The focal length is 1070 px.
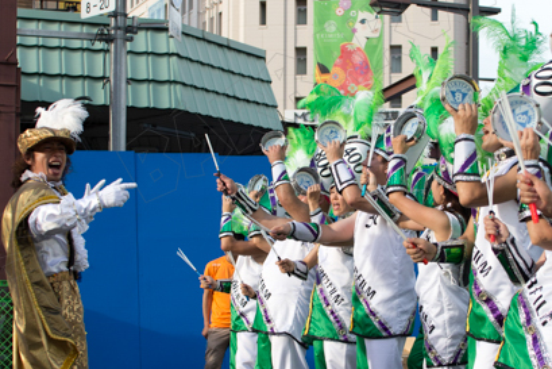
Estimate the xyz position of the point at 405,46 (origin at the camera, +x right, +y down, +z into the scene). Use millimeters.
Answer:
(6692, -7096, 54890)

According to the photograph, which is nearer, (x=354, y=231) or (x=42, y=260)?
(x=42, y=260)

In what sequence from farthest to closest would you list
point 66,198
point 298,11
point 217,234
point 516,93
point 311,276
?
point 298,11 → point 217,234 → point 311,276 → point 66,198 → point 516,93

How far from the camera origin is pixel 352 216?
6.85 metres

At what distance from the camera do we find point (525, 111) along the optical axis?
12.7ft

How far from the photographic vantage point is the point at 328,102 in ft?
27.3

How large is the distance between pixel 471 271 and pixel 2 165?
701 centimetres

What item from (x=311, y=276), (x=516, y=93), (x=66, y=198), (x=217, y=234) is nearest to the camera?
(x=516, y=93)

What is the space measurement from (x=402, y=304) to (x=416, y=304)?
290mm

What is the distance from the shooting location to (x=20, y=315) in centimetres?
534

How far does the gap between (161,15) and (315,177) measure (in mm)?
7076

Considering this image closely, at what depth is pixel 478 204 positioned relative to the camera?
4381 mm

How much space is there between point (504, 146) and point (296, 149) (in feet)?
15.2

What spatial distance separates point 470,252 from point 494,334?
3.11 feet

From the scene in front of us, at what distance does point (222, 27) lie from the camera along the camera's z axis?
64.1 meters

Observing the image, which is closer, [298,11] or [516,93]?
[516,93]

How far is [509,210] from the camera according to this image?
4429mm

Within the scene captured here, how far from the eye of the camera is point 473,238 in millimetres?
5333

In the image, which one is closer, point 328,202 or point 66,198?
point 66,198

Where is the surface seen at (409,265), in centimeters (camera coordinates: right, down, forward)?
(81, 49, 645)

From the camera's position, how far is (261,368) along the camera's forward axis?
8.52 meters

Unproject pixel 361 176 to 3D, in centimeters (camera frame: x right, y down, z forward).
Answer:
(52, -5, 655)

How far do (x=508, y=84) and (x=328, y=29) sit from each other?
74.1 feet
